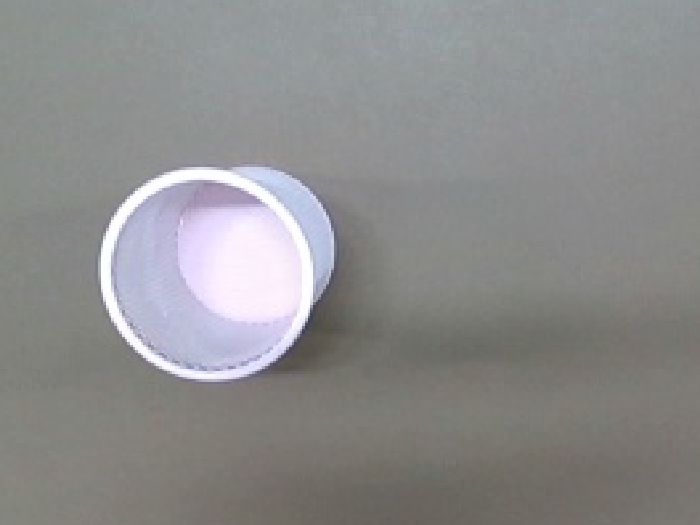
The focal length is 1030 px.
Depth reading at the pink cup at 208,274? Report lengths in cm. about 52 cm
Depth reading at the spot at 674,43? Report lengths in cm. about 50 cm
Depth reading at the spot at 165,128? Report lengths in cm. about 53 cm
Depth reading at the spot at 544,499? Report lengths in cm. about 53 cm
